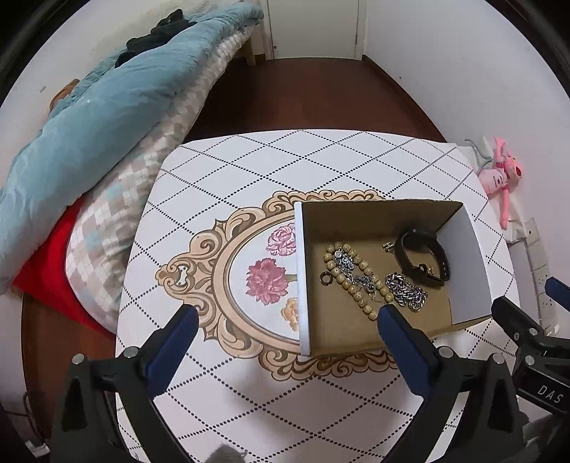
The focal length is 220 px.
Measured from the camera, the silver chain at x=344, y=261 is 21.6 cm away.
